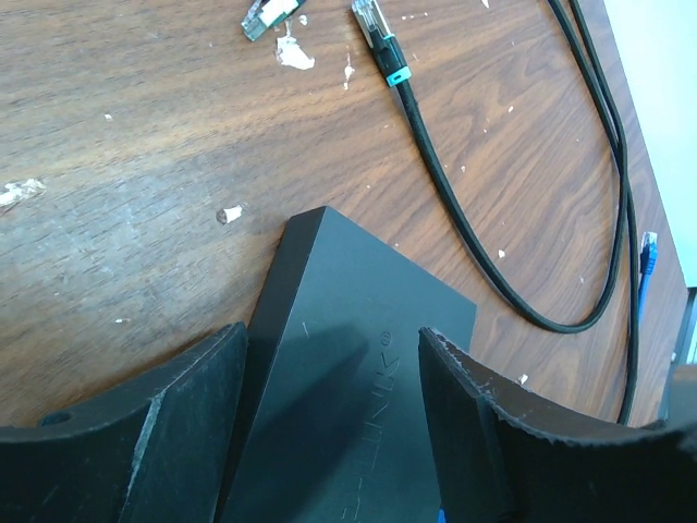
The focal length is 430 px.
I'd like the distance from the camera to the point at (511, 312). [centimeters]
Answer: 27.6 centimetres.
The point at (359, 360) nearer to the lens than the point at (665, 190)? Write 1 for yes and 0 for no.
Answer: 1
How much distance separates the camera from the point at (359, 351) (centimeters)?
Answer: 15.8 centimetres.
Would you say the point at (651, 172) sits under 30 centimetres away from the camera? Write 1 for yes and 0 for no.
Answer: 0
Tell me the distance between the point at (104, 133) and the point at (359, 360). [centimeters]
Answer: 11.5 centimetres.
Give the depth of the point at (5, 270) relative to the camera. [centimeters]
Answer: 11.4 centimetres.
